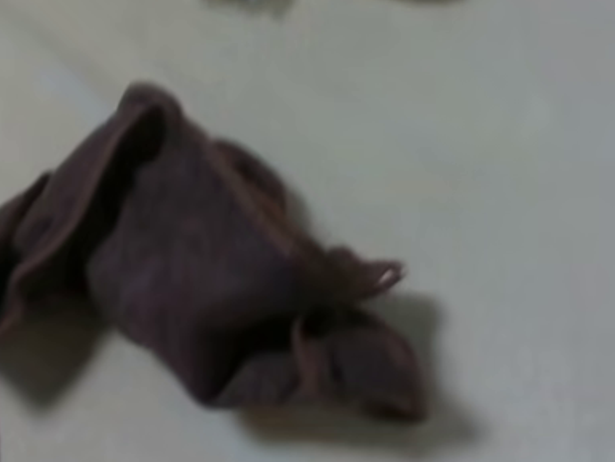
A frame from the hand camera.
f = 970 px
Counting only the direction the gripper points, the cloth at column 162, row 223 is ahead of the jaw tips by 21.4 cm.
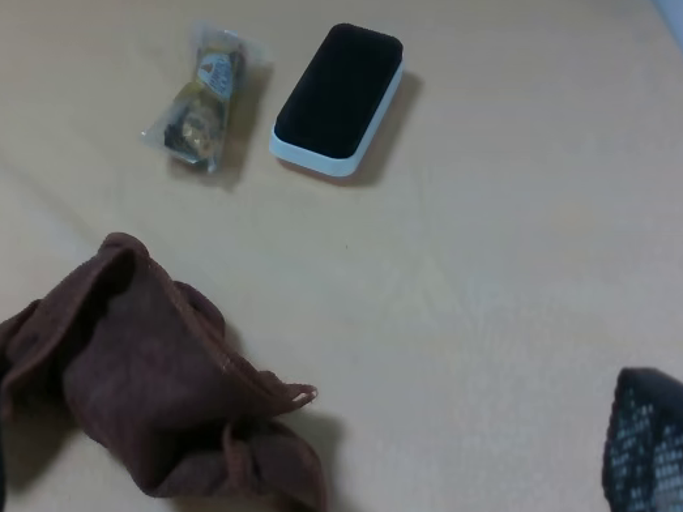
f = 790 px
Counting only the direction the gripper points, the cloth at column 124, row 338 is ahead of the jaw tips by 22.0 cm.
